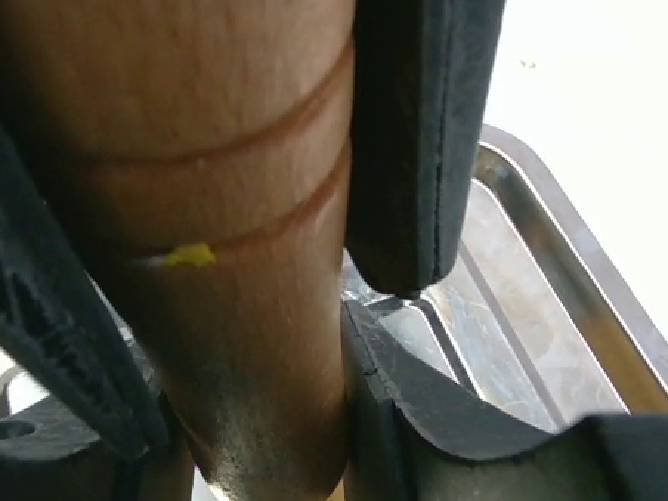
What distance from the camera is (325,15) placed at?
0.043 meters

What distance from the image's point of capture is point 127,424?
61mm

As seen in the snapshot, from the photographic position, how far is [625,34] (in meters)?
0.309

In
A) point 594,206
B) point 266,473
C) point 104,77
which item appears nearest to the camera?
point 104,77

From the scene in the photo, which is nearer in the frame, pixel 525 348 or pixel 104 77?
pixel 104 77

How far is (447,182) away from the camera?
6.2 centimetres

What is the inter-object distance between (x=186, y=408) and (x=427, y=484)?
0.103ft

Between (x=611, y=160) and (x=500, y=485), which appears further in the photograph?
(x=611, y=160)

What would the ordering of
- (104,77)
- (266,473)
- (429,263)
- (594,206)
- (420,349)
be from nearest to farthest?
1. (104,77)
2. (429,263)
3. (266,473)
4. (420,349)
5. (594,206)

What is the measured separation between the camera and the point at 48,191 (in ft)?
0.153

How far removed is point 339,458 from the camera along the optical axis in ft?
0.352

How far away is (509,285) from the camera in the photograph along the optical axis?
0.243 m

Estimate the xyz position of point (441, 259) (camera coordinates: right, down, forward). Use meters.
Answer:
(0.011, 0.001, 0.069)

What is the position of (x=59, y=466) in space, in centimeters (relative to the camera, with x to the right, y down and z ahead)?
(-2.1, 1.7, 4.8)

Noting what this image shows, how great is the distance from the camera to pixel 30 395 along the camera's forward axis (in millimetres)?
215

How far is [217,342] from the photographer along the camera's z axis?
2.49 inches

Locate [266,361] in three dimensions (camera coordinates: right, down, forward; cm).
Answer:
(-0.7, 1.2, 6.8)

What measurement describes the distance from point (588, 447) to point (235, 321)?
33mm

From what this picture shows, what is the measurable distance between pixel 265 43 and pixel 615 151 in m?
0.266

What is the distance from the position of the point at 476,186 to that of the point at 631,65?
0.339 feet

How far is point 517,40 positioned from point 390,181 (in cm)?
27.0

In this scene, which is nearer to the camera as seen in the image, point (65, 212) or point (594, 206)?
point (65, 212)
